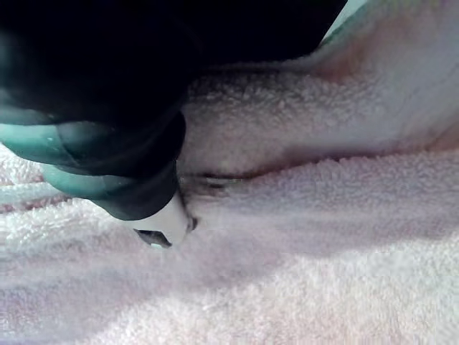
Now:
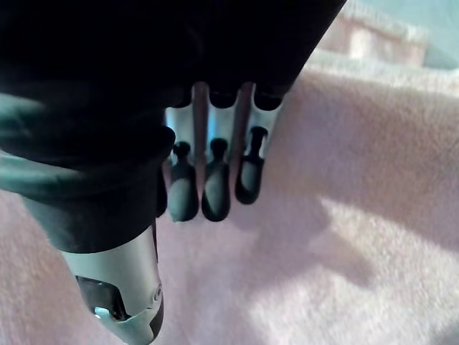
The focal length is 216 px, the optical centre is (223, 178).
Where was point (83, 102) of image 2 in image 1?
on the gripper
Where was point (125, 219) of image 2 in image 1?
on the gripper
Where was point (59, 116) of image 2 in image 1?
on the gripper
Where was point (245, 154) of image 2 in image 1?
moved
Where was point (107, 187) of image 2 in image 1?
on the gripper
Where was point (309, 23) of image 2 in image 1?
on the gripper
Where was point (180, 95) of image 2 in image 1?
on the gripper
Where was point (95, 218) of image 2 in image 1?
on the gripper
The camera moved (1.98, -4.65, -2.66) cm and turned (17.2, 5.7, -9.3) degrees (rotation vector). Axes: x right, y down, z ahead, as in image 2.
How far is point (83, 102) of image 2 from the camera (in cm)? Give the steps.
Same point in image 1: it moves with the camera, so can't triangulate
Depth by eye: about 4.6 cm
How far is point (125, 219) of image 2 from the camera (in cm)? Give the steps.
Same point in image 1: it moves with the camera, so can't triangulate
Depth by eye: about 6.7 cm
